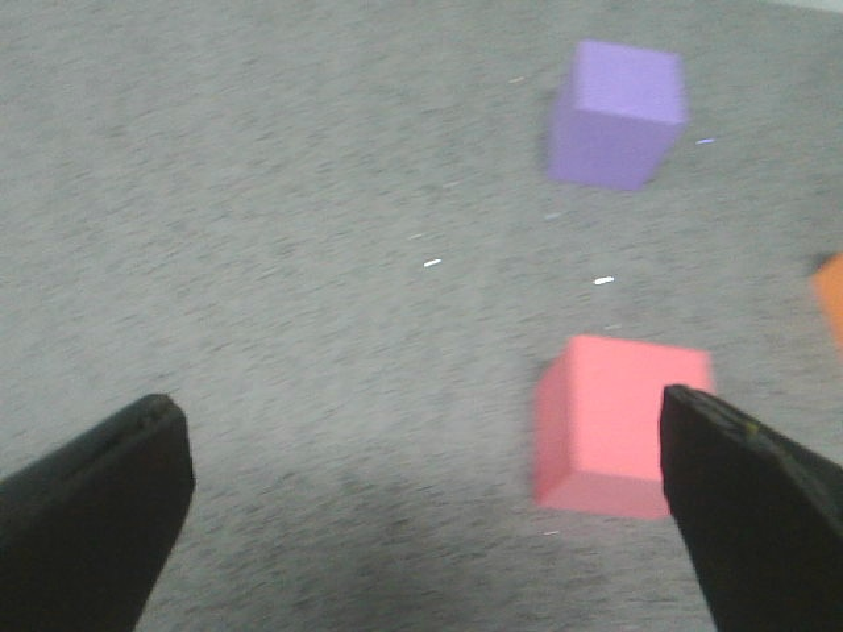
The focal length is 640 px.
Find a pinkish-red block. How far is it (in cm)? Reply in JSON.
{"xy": [607, 421], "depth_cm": 26.6}
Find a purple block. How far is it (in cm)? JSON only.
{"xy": [617, 113], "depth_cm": 36.5}
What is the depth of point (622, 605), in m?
0.286
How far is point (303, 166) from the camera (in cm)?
39.7
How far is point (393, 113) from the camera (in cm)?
42.9
